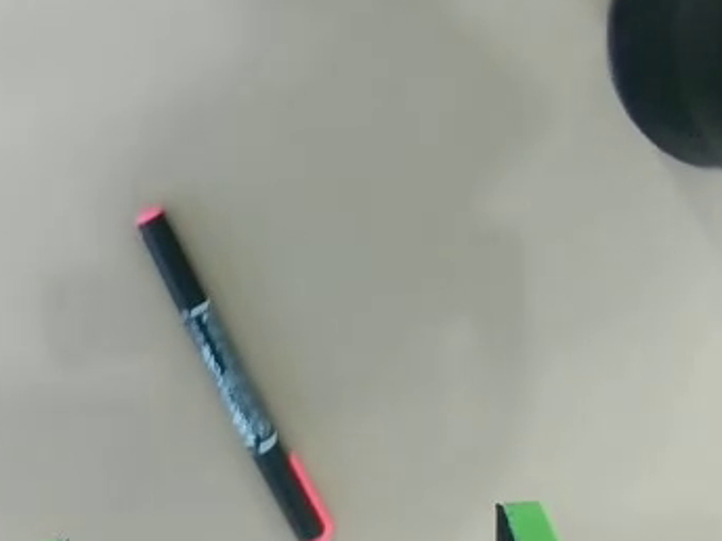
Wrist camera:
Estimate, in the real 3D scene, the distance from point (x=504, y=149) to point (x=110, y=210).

As the crow flies, point (x=504, y=149) to point (x=110, y=210) is 5.1 inches.

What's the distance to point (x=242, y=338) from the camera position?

The range from the camera to point (x=242, y=338) is 9.9 inches.

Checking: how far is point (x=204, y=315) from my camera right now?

The z-distance from the camera to point (x=204, y=315) is 9.3 inches.

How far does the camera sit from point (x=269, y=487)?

The distance between the lens and point (x=269, y=487) is 10.1 inches.

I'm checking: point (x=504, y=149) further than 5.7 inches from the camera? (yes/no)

Yes

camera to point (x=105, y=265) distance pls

Measured from the camera, point (x=105, y=265) is 9.4 inches away.

